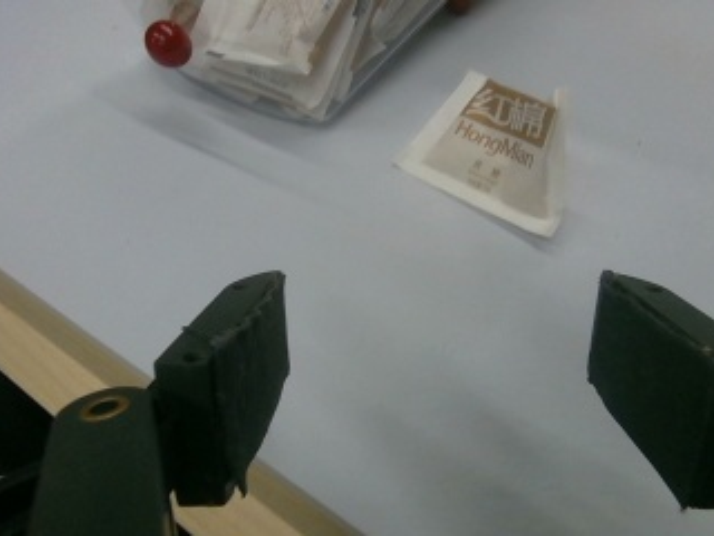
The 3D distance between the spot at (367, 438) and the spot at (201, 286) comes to 7.4 cm.
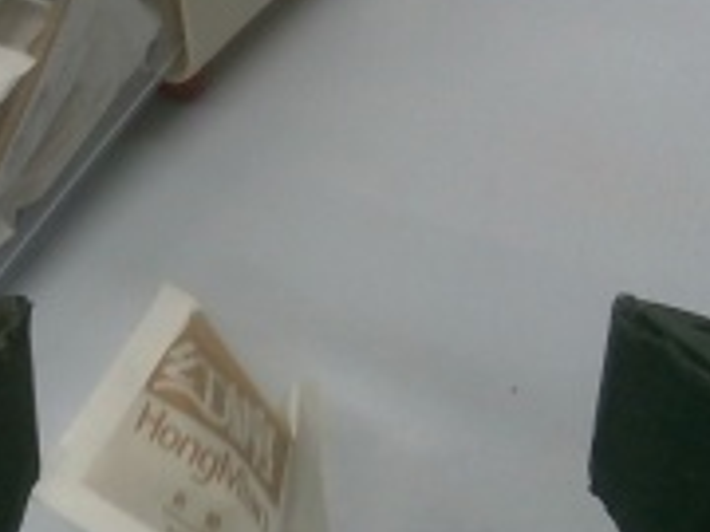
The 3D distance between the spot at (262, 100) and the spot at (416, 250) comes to 7.1 cm.
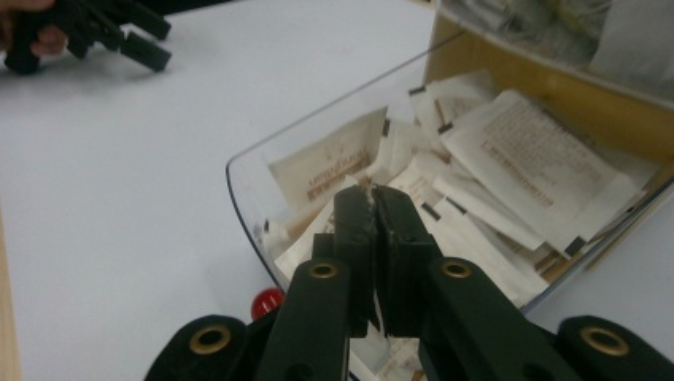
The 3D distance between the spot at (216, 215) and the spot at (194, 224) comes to 1.4 cm.
